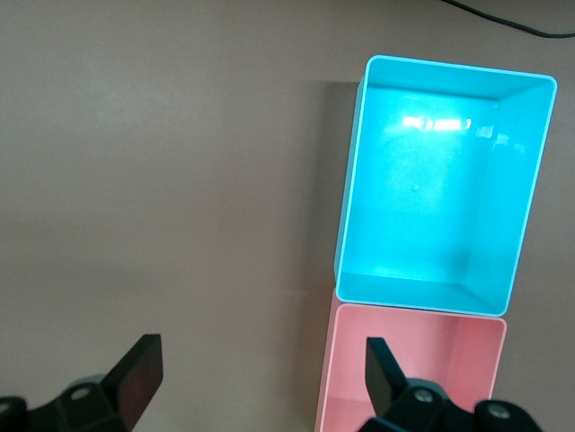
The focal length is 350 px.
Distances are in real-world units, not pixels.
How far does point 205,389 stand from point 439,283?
44.4 cm

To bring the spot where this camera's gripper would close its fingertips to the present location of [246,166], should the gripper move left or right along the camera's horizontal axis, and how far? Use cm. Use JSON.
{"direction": "left", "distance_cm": 5.7}

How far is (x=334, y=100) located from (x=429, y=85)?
0.451 feet

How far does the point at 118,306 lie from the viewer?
0.582 metres

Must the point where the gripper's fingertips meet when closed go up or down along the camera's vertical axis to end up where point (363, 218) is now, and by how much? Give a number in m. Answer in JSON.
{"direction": "up", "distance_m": 0.058}

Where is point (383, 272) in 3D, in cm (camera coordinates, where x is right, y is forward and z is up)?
(15.4, 57.4, -9.1)

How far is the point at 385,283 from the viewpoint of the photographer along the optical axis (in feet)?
1.799

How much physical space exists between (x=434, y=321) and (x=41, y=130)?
2.307ft

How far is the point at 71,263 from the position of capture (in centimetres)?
56.9

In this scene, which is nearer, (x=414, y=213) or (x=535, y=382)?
(x=414, y=213)

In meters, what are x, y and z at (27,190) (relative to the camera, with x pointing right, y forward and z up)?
(-0.418, 0.548, 0.043)

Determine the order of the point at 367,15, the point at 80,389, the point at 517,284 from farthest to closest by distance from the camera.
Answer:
the point at 517,284 → the point at 367,15 → the point at 80,389

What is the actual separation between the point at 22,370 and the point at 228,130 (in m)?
0.549

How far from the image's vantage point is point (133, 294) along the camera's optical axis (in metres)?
0.579

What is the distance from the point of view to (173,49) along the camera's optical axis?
20.21 inches

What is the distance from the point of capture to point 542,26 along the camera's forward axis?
1.671ft

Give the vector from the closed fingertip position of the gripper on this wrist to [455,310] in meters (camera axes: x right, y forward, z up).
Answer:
(0.241, 0.317, -0.069)

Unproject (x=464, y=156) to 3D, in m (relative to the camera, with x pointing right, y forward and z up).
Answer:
(0.274, 0.543, 0.096)

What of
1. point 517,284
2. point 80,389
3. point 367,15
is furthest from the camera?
point 517,284

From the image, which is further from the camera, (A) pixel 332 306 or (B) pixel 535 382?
(B) pixel 535 382

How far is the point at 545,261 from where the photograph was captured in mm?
570

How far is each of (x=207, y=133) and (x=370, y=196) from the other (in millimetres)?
274

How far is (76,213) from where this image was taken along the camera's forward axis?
0.555 m

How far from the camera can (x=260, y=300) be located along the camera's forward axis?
0.582 m

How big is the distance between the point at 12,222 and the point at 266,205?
413mm

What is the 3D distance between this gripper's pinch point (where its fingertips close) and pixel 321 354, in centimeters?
47.4
